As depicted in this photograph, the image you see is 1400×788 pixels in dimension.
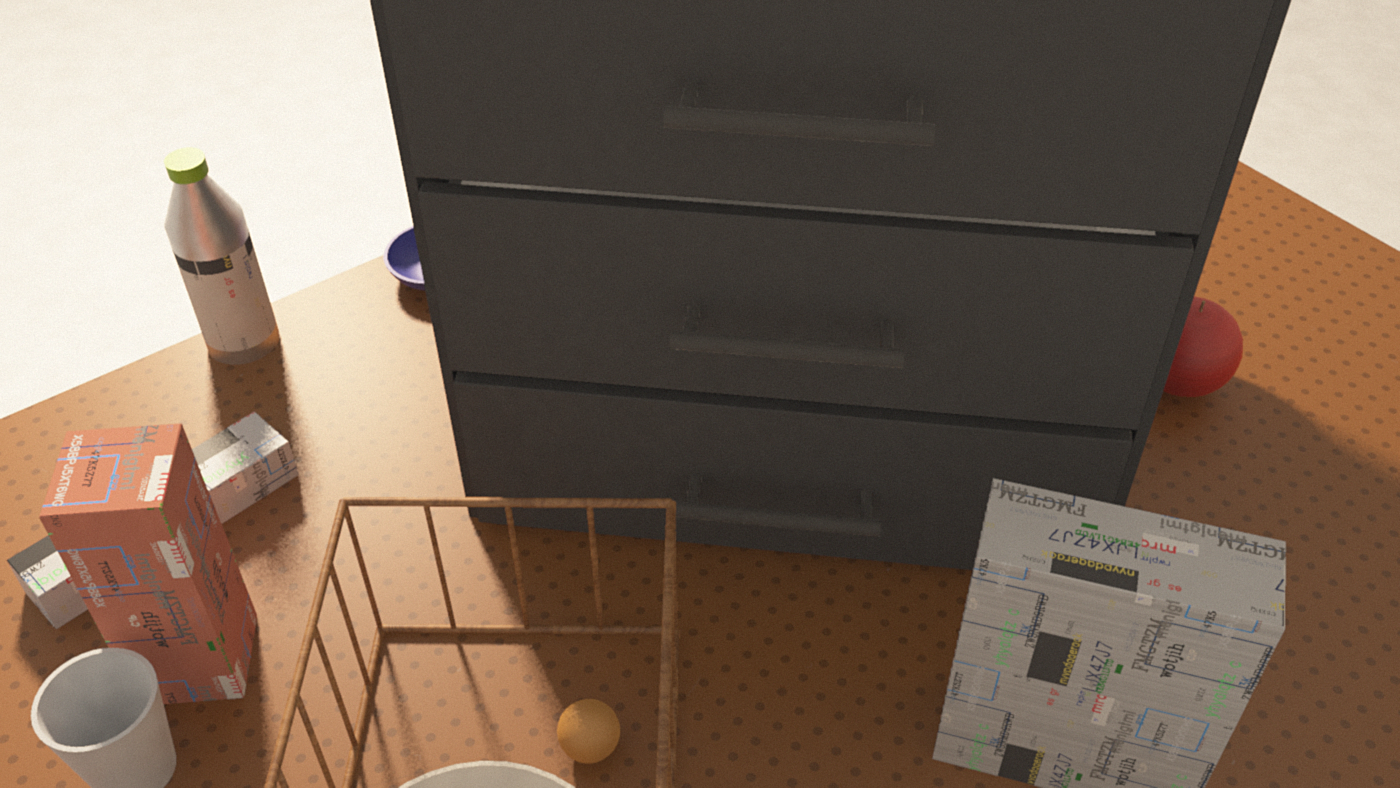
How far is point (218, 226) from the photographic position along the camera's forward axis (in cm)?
105.1

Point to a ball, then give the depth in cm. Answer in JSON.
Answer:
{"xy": [588, 731], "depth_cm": 85.1}

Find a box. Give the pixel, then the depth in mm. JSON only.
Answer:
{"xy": [152, 557], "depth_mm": 803}

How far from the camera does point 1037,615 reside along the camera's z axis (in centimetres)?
74.8

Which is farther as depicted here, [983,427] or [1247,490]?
[1247,490]

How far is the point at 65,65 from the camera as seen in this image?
3100mm

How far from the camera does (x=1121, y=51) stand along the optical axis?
67.6 cm

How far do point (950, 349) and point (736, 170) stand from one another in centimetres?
17.8

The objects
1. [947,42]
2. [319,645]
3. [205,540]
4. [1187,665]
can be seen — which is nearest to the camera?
[947,42]

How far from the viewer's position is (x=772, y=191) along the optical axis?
30.03 inches

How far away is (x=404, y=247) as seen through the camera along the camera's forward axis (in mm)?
1227

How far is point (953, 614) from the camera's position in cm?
95.7

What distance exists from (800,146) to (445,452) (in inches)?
17.81

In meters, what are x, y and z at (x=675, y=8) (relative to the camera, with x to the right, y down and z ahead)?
(-0.012, -0.195, 0.691)

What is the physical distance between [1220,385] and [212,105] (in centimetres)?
248.6

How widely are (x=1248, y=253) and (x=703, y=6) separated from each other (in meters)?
0.742

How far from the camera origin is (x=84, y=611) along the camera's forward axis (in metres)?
0.963

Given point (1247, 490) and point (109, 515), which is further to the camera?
point (1247, 490)

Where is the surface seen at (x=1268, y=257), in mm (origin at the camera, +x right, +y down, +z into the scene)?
(512, -123, 1233)
